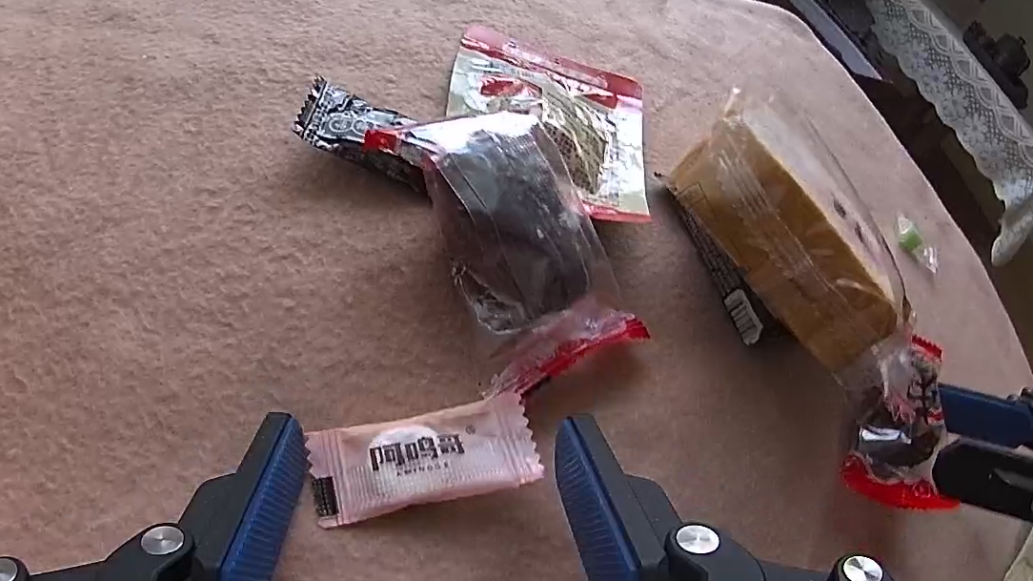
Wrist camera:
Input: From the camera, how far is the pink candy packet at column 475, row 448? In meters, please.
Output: Roughly 0.125 meters.
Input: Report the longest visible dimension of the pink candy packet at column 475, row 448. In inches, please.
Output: I make the pink candy packet at column 475, row 448 about 1.9 inches.
